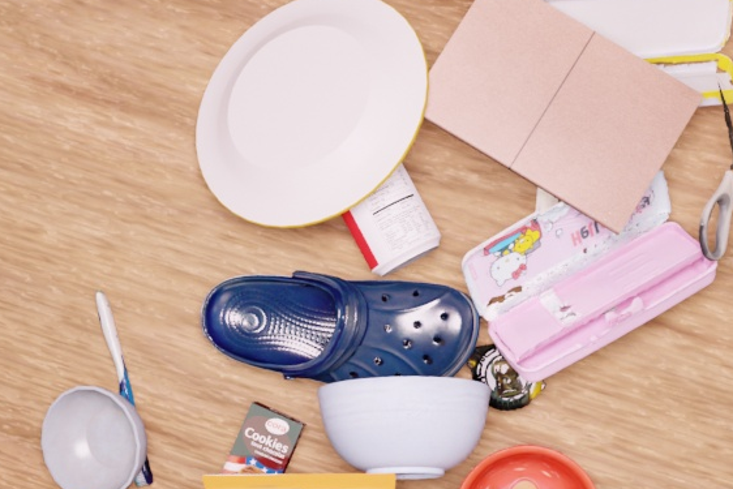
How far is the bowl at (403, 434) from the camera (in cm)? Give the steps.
Opposite edges: (319, 408), (489, 408)
Real span ≈ 14.4 cm
Span in pixels = 489 - 319 = 170 px
Focal length ≈ 1200 px
Distance = focal length × real span / span in pixels = 1200 × 14.4 / 170 = 101.6 cm
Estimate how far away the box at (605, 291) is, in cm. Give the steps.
Opposite edges: (489, 335), (683, 227)
Real span ≈ 19.1 cm
Span in pixels = √((683 - 489)² + (335 - 227)²) = 222 px
Distance = focal length × real span / span in pixels = 1200 × 19.1 / 222 = 103.2 cm
